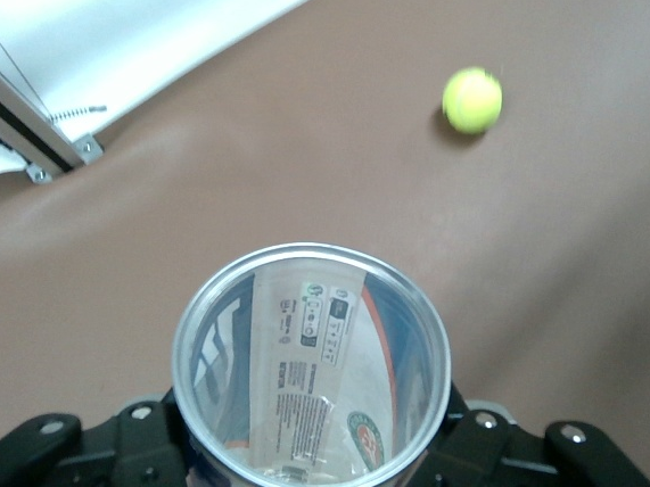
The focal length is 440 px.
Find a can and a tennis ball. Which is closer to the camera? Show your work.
Can: pixel (312, 351), depth: about 17.1 cm
Tennis ball: pixel (471, 97), depth: about 49.4 cm
Comparison: 17.1 < 49.4
Answer: can
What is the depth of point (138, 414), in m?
0.11
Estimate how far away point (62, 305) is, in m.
0.44
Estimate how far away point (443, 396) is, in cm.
12.4
